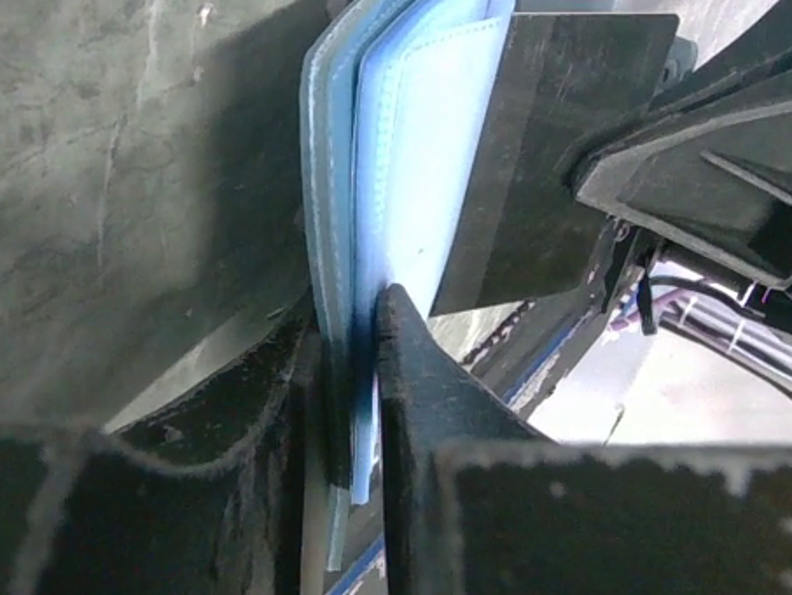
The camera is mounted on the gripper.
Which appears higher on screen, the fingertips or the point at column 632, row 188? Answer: The point at column 632, row 188.
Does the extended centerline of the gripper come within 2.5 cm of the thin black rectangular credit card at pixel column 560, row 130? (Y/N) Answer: N.
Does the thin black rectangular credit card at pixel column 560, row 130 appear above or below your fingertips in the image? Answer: Above.
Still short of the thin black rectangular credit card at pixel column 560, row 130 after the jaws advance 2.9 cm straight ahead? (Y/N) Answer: Y.
